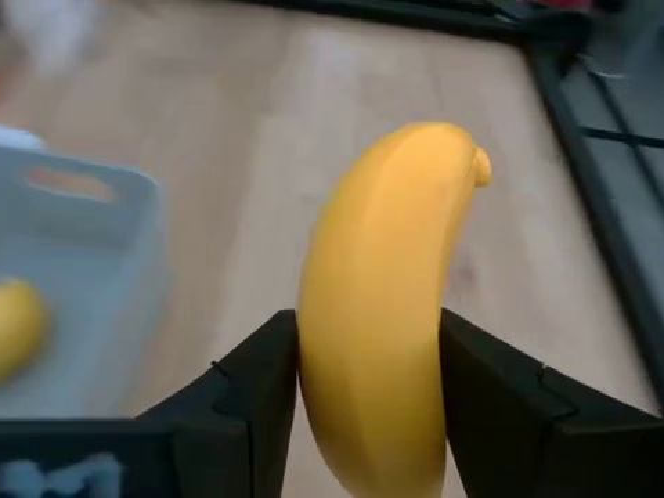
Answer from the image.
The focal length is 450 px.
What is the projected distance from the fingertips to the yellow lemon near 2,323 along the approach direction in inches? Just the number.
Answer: 4.9
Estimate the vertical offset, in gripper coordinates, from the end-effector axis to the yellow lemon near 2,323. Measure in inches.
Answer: down 2.9
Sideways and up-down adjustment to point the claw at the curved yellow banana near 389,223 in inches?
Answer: right 0.2 / up 1.1
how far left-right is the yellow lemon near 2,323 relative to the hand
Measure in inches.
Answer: left 7.6
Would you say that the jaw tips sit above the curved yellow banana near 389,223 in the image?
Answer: no
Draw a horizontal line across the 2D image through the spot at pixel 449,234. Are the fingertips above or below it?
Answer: below
